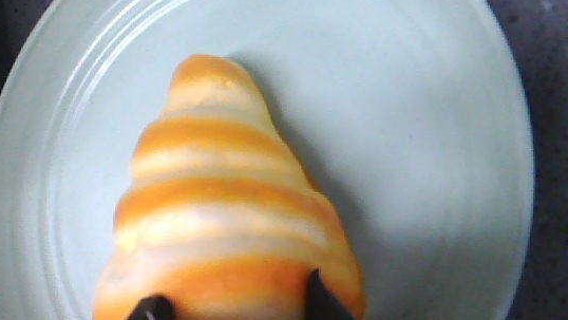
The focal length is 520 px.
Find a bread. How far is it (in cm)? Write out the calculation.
Pixel: (224, 230)
Endpoints: (115, 232), (363, 310)
Size in pixels = sqrt((363 - 115)^2 + (310 - 232)^2) = 260 px
Real size: about 6.5 cm
Depth = focal length * real size / size in pixels = 520 * 6.5 / 260 = 13.0 cm
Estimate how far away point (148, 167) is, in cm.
13.9
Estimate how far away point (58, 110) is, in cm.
22.1
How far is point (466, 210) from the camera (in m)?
0.141
